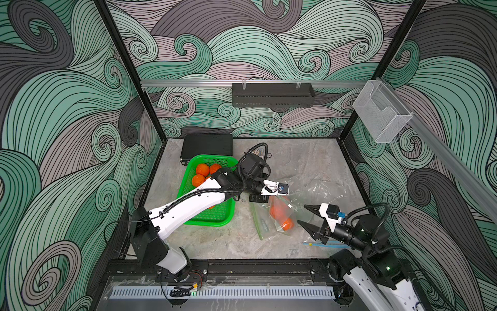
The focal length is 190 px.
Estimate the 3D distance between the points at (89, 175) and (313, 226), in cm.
79.4
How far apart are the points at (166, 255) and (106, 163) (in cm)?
52.0
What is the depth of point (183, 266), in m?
0.630
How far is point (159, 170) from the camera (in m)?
1.074
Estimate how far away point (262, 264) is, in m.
0.779
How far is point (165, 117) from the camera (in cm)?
115.7
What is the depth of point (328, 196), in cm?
95.6
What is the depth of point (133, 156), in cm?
94.6
